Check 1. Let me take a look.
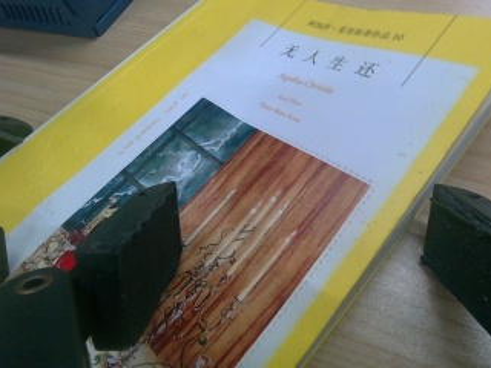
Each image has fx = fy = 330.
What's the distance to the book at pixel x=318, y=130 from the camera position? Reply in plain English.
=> Judging by eye, the book at pixel x=318, y=130 is 9.8 centimetres from the camera.
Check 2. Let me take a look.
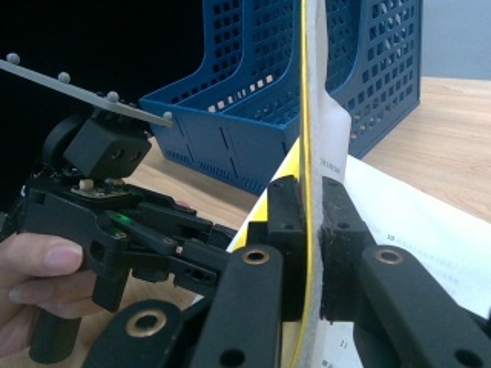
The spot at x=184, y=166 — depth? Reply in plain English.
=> The spot at x=184, y=166 has a depth from the camera of 45.1 centimetres.
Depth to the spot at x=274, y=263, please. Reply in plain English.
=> The range from the camera to the spot at x=274, y=263 is 6.8 centimetres.
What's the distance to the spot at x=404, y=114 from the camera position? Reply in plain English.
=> Along the camera's viewing axis, the spot at x=404, y=114 is 39.7 centimetres out.
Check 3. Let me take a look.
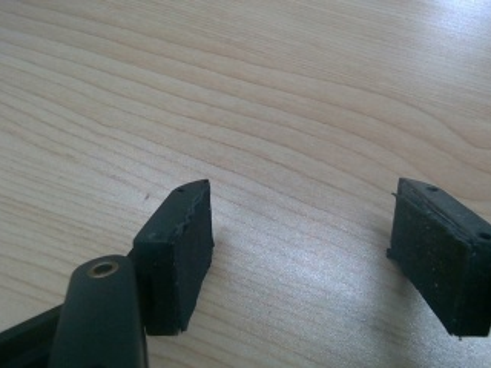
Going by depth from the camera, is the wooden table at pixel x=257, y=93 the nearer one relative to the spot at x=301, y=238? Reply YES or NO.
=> NO
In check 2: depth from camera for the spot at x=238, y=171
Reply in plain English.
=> The camera is separated from the spot at x=238, y=171 by 35.0 centimetres.
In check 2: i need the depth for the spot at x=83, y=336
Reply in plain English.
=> The estimated depth of the spot at x=83, y=336 from the camera is 26.4 centimetres.
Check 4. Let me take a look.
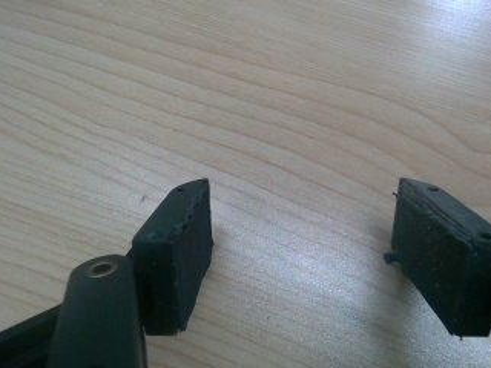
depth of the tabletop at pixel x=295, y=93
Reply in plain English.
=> Seen from the camera, the tabletop at pixel x=295, y=93 lies at a depth of 14.3 centimetres.
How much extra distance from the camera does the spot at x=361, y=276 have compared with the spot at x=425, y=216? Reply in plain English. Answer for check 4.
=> How much farther the spot at x=361, y=276 is than the spot at x=425, y=216 from the camera: 2.9 centimetres.
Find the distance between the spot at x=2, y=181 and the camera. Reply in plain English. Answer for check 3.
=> The z-distance from the camera to the spot at x=2, y=181 is 13.6 centimetres.
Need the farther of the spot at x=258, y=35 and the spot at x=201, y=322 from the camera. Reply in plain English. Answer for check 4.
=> Measured from the camera, the farther of the spot at x=258, y=35 and the spot at x=201, y=322 is the spot at x=258, y=35.
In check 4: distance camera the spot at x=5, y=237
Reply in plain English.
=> The depth of the spot at x=5, y=237 is 12.0 centimetres.
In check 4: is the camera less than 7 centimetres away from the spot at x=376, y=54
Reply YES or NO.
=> NO
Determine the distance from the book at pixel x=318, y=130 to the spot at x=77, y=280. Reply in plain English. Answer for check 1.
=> The estimated distance from the spot at x=77, y=280 to the book at pixel x=318, y=130 is 7.1 centimetres.
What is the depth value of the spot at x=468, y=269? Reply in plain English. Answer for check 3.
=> The photo places the spot at x=468, y=269 at a depth of 6.1 centimetres.
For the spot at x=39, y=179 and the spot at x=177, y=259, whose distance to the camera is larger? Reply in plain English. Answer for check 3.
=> Seen from the camera, of the spot at x=39, y=179 and the spot at x=177, y=259 the further one is the spot at x=39, y=179.
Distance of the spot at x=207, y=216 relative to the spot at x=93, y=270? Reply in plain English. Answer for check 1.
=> Between the spot at x=93, y=270 and the spot at x=207, y=216, the distance is 4.6 centimetres.
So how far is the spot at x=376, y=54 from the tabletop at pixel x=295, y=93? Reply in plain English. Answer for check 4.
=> The spot at x=376, y=54 and the tabletop at pixel x=295, y=93 are 4.6 centimetres apart.
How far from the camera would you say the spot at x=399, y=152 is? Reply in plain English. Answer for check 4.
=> The estimated depth of the spot at x=399, y=152 from the camera is 12.4 centimetres.
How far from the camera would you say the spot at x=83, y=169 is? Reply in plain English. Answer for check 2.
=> From the lens, the spot at x=83, y=169 is about 18.7 centimetres away.
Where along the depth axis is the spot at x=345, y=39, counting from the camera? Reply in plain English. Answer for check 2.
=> Judging by eye, the spot at x=345, y=39 is 43.6 centimetres from the camera.
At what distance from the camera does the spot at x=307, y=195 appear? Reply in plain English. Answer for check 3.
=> In camera coordinates, the spot at x=307, y=195 has a depth of 11.9 centimetres.
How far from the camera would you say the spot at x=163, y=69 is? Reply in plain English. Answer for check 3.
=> The camera is separated from the spot at x=163, y=69 by 15.9 centimetres.
